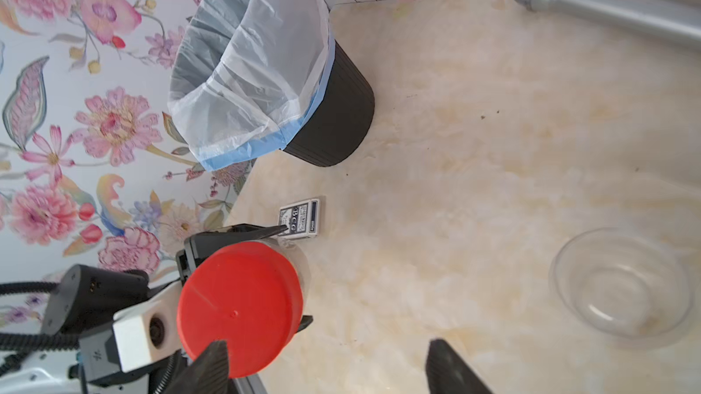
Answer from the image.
Operator: Using the silver microphone as the anchor, say whether the red lid is right or left of it in the image.
Robot: left
Operator: Along the camera's depth axis, is the red lid farther or closer than the silver microphone?
Robot: closer
Operator: When the silver microphone is moved to the red lid, is the motion up or down in the image?
Robot: down
